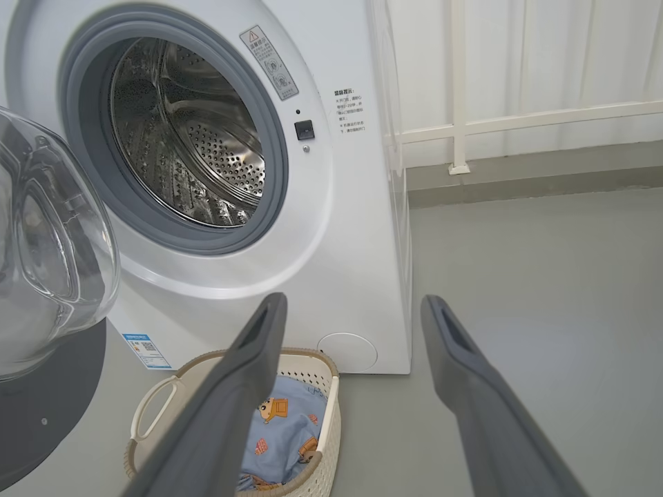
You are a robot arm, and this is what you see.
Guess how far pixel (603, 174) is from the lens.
98 centimeters, roughly.
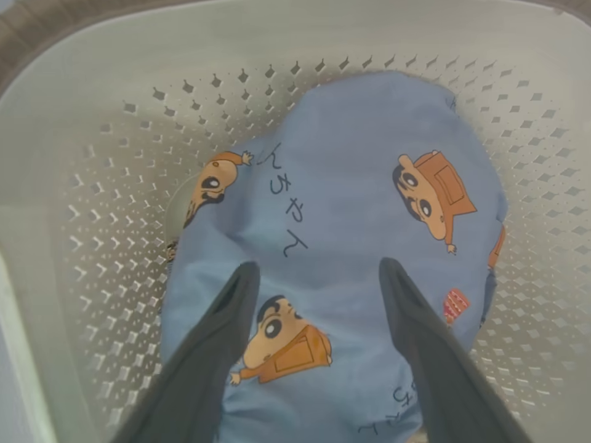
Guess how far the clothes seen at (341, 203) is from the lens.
13 centimeters, roughly.
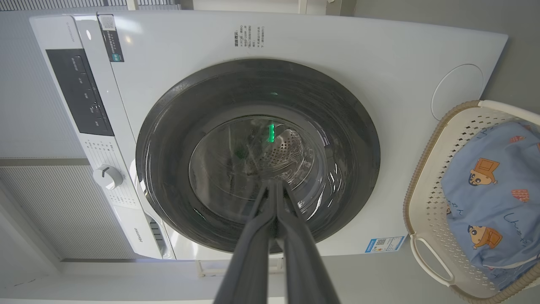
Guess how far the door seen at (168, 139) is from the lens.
34 centimeters, roughly.
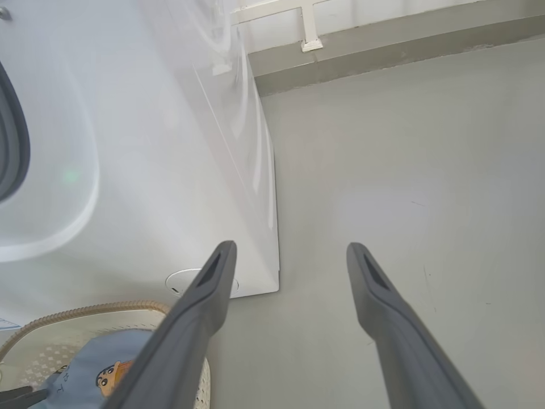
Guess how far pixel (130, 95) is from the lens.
20 centimeters, roughly.
